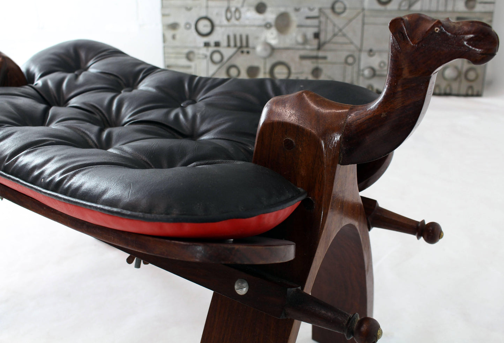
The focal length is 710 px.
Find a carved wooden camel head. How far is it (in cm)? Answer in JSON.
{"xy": [411, 81], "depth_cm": 69.3}
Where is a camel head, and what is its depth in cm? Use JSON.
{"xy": [440, 42], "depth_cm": 66.1}
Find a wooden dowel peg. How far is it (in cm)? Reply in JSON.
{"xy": [399, 223], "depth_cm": 96.2}
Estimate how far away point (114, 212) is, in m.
0.664
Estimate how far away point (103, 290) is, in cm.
125.7
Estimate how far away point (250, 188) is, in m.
0.695
